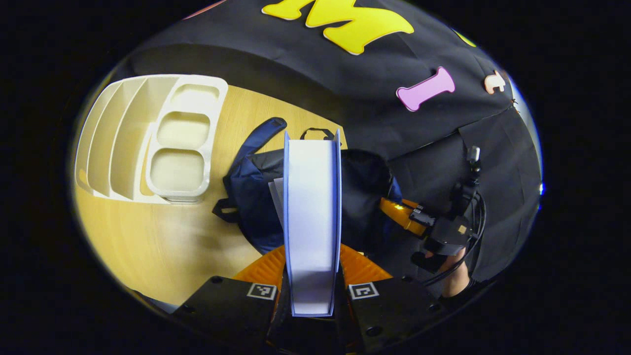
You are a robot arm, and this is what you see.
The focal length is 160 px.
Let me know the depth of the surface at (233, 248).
~31.4 cm
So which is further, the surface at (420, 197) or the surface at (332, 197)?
the surface at (420, 197)
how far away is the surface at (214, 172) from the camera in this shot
~32.8 cm
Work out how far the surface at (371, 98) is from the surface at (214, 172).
~59.6 cm
